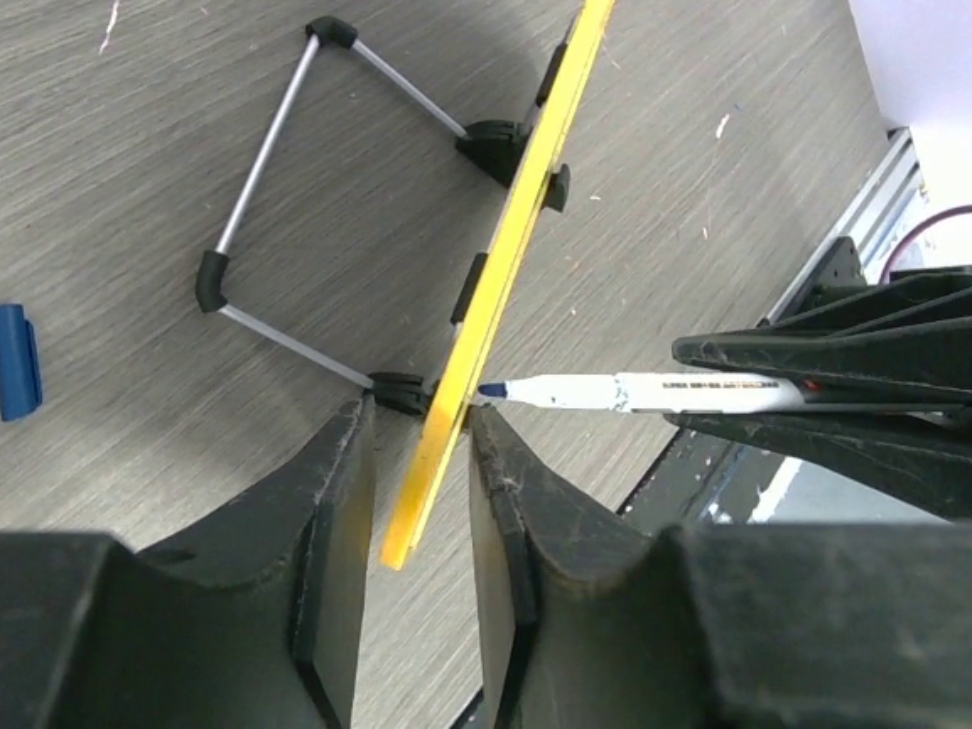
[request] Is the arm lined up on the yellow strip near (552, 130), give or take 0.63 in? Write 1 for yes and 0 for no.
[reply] 0
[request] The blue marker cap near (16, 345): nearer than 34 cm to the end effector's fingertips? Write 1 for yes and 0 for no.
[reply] 1
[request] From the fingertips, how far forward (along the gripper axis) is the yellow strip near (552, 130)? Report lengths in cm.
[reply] Approx. 6.9 cm.
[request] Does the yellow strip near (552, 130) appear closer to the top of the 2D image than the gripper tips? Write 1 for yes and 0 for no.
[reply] 1.
